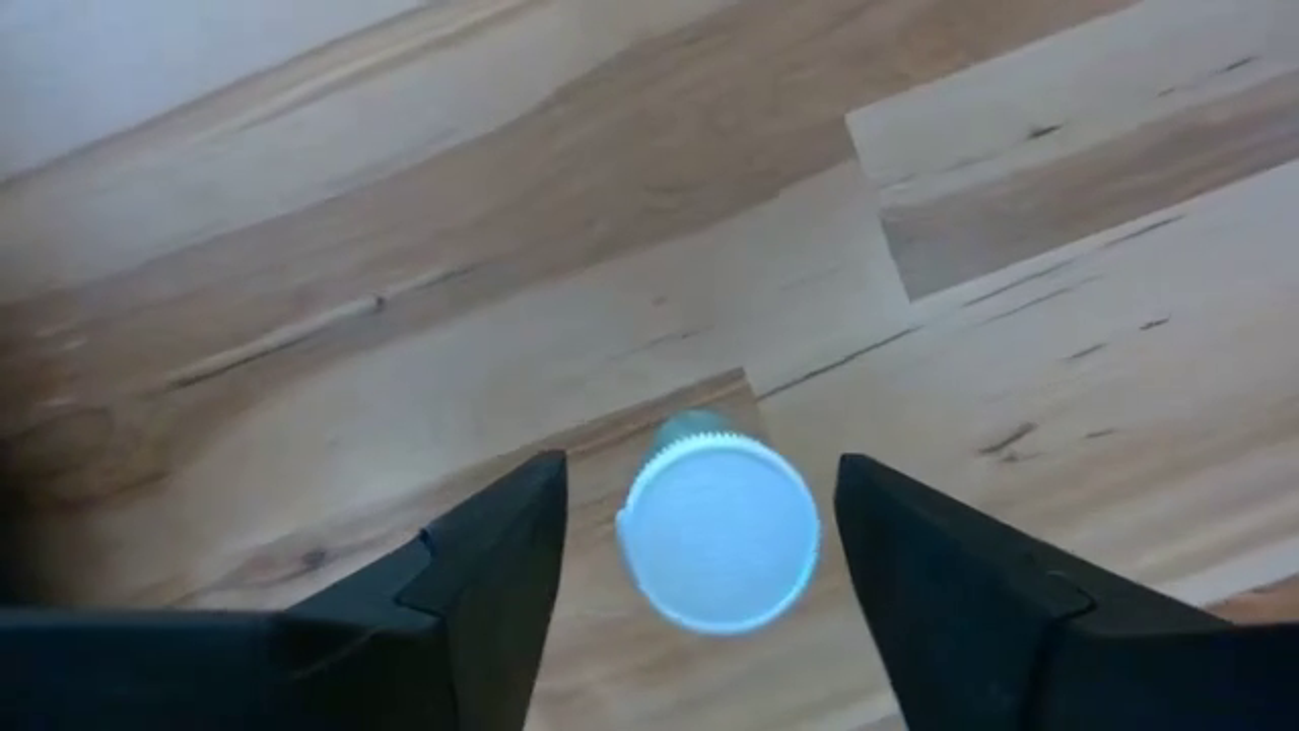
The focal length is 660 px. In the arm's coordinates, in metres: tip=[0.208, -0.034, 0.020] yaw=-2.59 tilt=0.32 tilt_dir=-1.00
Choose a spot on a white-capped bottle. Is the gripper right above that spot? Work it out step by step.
White-capped bottle: at (715, 530)
Spot straight below the gripper: (715, 486)
Error right in the picture ≈ -0.002 m
Error up in the picture ≈ -0.002 m
Picture right, in the arm's axes = (cos(yaw), sin(yaw)) = (cos(-2.59), sin(-2.59)) = (-0.852, -0.524)
Picture up, in the arm's axes = (-sin(yaw), cos(yaw)) = (0.524, -0.852)
Move = error right × picture right + error up × picture up = -0.002 × (-0.852, -0.524) + (-0.002) × (0.524, -0.852) = (0.001, 0.003) m
New position = tip + move = (0.208, -0.034) + (0.001, 0.003) = (0.209, -0.031) m
Distance to move = √(0.001² + 0.003²) = 0.003 m
Lined up (within 0.02 m)? 0.003 < 0.02, so yes
